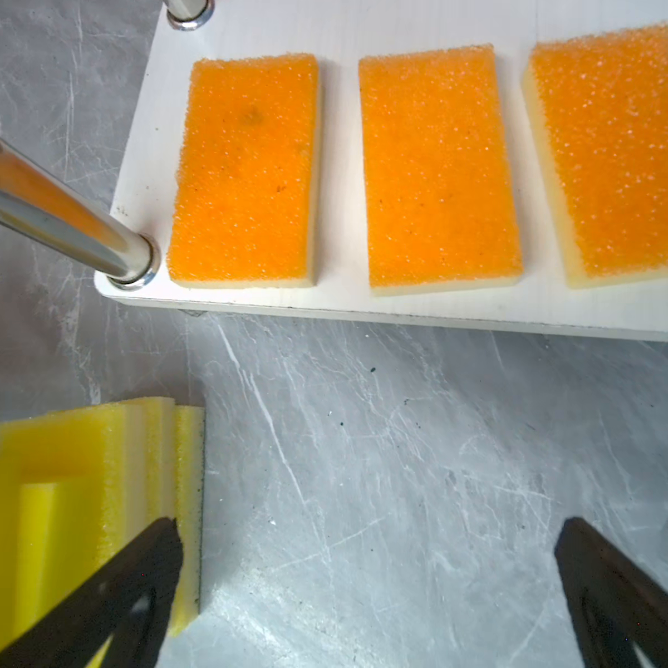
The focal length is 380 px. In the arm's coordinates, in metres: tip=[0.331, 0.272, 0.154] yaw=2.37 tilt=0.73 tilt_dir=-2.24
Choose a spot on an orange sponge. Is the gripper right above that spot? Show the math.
Orange sponge: at (443, 232)
Going straight down, the gripper lands at: (397, 478)
Error right in the picture ≈ 0.024 m
Error up in the picture ≈ 0.107 m
Picture right, in the arm's axes = (cos(yaw), sin(yaw)) = (cos(2.37), sin(2.37)) = (-0.717, 0.697)
Picture up, in the arm's axes = (-sin(yaw), cos(yaw)) = (-0.697, -0.717)
Move = error right × picture right + error up × picture up = 0.024 × (-0.717, 0.697) + 0.107 × (-0.697, -0.717) = (-0.092, -0.060) m
New position = tip + move = (0.331, 0.272) + (-0.092, -0.060) = (0.239, 0.212) m
Length of the move = √((-0.092)² + (-0.060)²) = 0.110 m
Lined up (within 0.02 m)? 0.110 ≥ 0.02, so no
